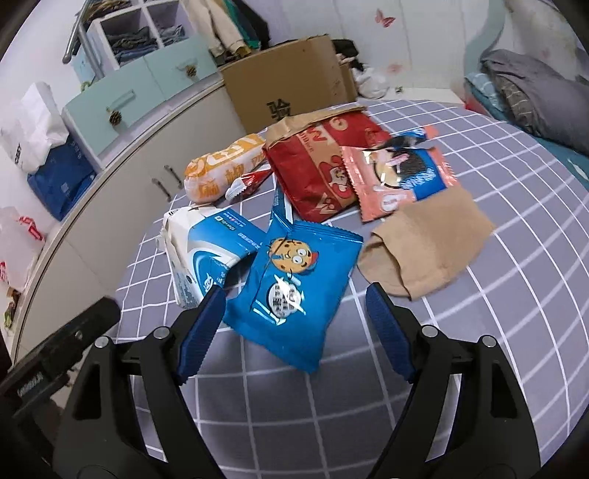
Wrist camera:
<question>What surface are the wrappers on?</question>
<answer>A grey cloth with white grid lines.</answer>
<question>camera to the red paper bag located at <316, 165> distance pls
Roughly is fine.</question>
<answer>17 cm</answer>
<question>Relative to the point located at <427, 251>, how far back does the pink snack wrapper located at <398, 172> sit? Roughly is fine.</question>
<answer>4 cm</answer>
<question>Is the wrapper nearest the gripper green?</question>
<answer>No, it's blue.</answer>
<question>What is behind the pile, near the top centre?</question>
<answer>It is a brown cardboard box.</answer>
